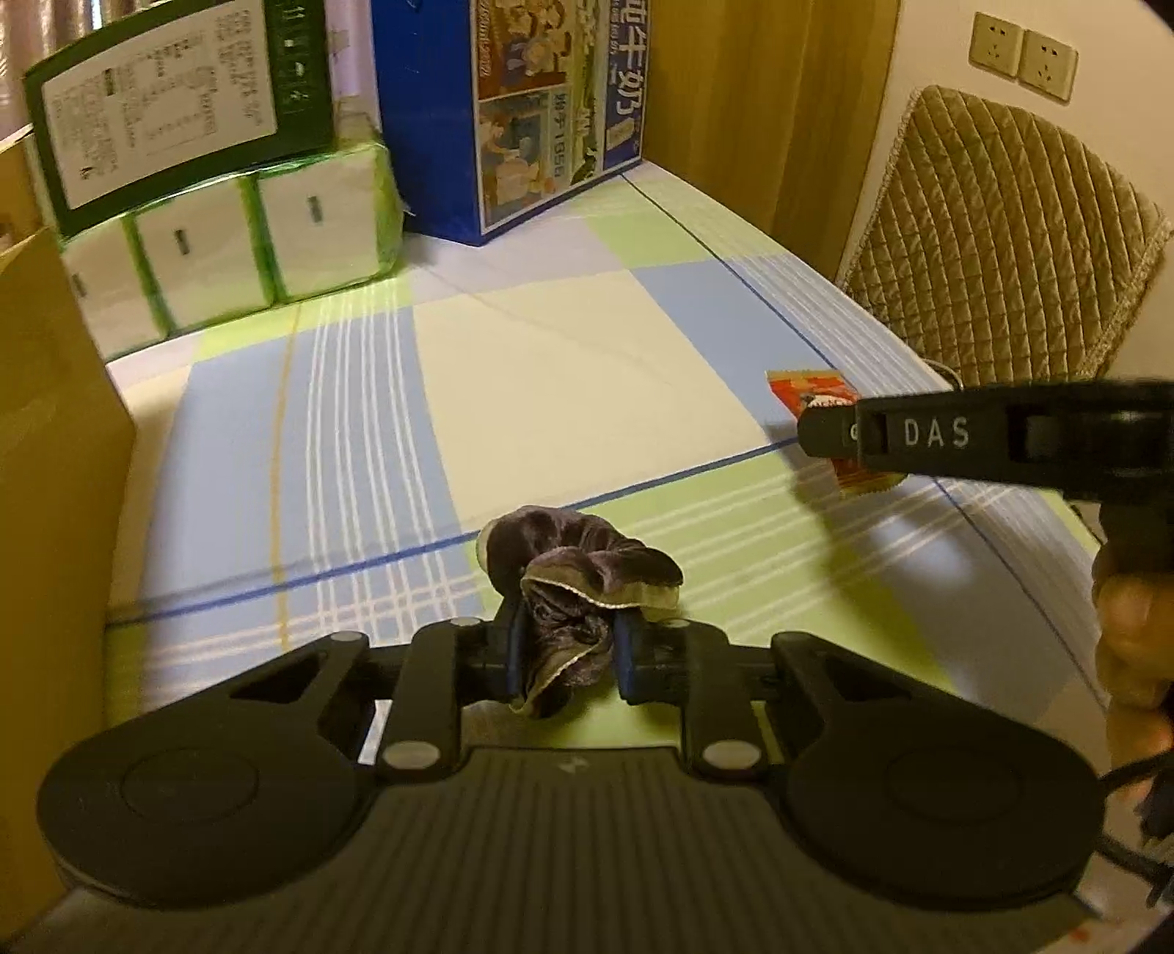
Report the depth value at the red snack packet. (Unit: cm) 21.5
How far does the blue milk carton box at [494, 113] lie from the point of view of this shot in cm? 32.1
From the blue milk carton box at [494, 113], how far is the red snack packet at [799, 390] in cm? 28.1
